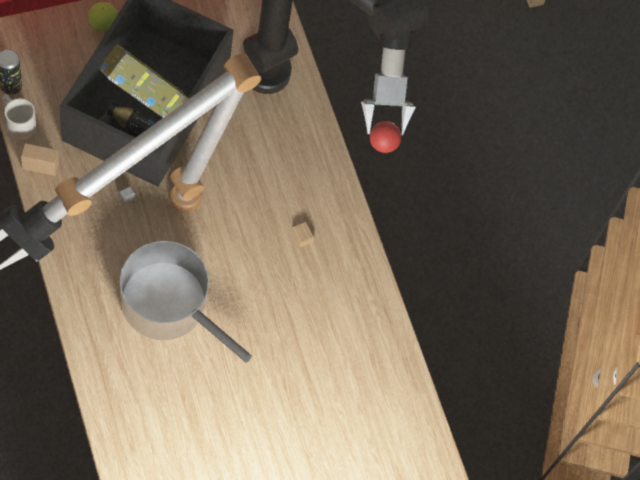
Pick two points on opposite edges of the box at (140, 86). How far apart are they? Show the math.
True span: about 7.3 cm
Endpoints: (134, 96), (153, 70)
Apparent span = sqrt((153 - 134)^2 + (96 - 70)^2) = 32 px
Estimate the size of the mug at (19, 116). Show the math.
True span: about 9.5 cm
Endpoints: (18, 99), (22, 139)
Apparent span = sqrt((22 - 18)^2 + (139 - 99)^2) = 40 px
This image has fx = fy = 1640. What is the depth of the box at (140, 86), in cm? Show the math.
Depth = focal length * true span / apparent span = 1640 * 7.3 / 32 = 374.1 cm
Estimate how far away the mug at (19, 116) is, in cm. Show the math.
Depth = focal length * true span / apparent span = 1640 * 9.5 / 40 = 389.5 cm
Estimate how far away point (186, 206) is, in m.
3.848
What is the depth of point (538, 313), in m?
4.560
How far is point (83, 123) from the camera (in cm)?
378.5
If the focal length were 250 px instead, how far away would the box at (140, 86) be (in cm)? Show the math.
Depth = focal length * true span / apparent span = 250 * 7.3 / 32 = 57.0 cm
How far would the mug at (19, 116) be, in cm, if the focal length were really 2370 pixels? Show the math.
Depth = focal length * true span / apparent span = 2370 * 9.5 / 40 = 562.9 cm
